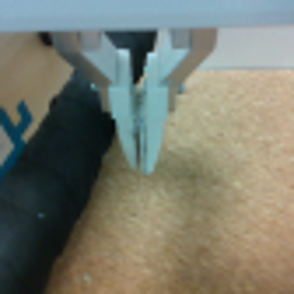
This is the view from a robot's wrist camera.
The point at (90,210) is 0.0 cm above the work surface.
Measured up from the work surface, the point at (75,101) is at 7.2 cm.
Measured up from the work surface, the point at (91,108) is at 6.4 cm.
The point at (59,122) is 7.0 cm above the work surface.
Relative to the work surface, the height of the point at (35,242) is 5.2 cm.
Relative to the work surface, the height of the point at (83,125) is 6.2 cm.
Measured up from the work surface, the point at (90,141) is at 5.1 cm.
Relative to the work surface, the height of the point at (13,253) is 5.9 cm.
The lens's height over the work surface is 25.0 cm.
